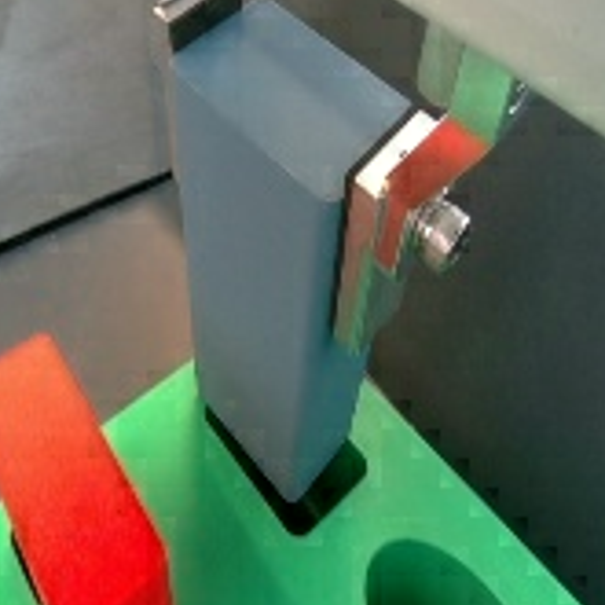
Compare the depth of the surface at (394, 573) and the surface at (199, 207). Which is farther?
Farther: the surface at (394, 573)
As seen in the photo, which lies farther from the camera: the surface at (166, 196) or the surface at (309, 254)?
I think the surface at (166, 196).
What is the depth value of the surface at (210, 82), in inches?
4.8 in.
